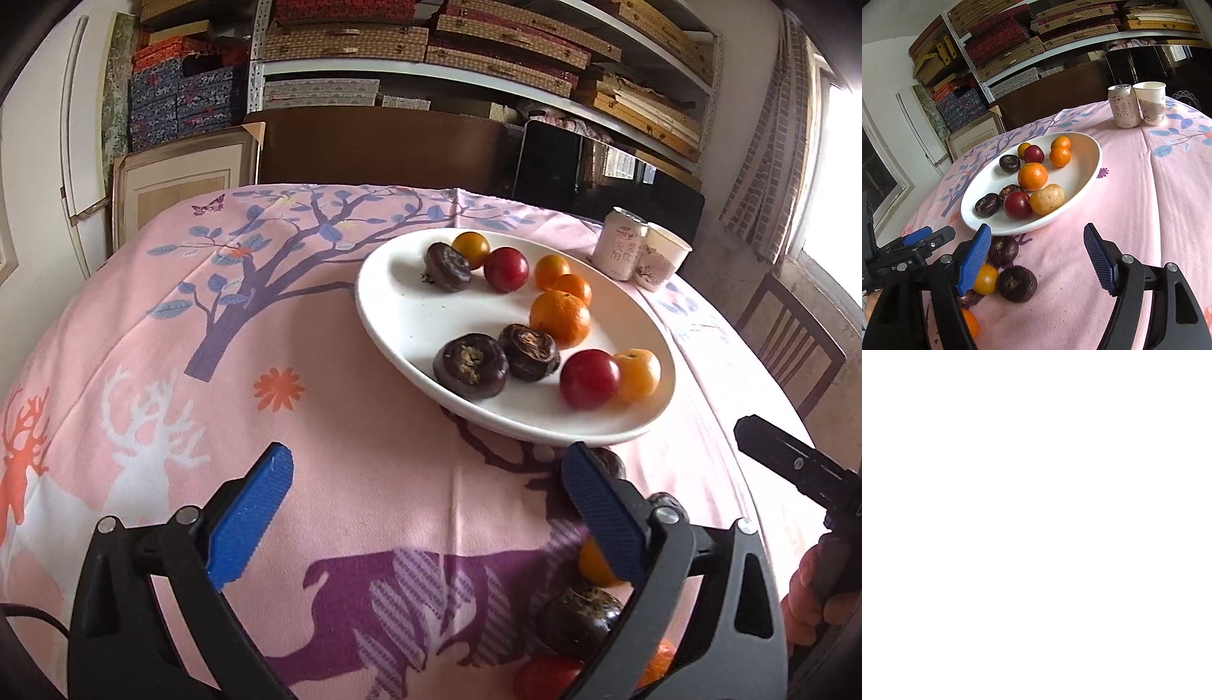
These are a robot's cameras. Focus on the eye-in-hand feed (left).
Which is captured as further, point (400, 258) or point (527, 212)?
point (527, 212)

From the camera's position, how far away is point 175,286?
9.29 inches

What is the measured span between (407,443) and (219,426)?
10.7 cm

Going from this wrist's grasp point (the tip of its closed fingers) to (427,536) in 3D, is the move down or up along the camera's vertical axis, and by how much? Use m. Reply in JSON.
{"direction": "down", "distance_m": 0.048}

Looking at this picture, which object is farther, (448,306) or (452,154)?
(452,154)

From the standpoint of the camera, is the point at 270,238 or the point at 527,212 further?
the point at 527,212

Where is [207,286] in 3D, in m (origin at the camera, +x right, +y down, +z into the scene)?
(-0.196, -0.061, 0.245)

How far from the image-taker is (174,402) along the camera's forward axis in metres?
0.16

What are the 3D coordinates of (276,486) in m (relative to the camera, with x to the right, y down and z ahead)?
(-0.049, 0.044, 0.095)

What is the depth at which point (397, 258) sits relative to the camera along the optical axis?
0.27 meters

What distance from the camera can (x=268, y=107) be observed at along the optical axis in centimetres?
79.2

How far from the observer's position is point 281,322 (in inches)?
8.87

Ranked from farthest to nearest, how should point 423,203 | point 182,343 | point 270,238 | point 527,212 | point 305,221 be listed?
point 527,212
point 423,203
point 305,221
point 270,238
point 182,343

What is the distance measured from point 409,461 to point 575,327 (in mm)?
143

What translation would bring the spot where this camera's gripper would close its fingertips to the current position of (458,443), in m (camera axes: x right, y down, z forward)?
(0.018, 0.014, 0.044)

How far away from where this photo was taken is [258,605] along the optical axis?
0.10 m

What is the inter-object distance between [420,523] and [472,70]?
1.21 metres

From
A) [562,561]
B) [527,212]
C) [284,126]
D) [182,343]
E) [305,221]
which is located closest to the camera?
[562,561]

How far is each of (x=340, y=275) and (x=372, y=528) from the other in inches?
8.30

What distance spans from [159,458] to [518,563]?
0.19m

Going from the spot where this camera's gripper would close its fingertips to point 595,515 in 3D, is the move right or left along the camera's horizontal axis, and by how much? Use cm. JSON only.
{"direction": "right", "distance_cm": 5.1}

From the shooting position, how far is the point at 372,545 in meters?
0.13

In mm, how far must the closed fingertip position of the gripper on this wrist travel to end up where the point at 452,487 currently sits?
42

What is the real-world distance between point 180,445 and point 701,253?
1.82m

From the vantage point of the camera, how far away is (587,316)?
219 millimetres

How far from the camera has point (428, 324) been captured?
0.24 metres

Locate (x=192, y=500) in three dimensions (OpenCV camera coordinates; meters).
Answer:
(-0.115, 0.072, 0.121)
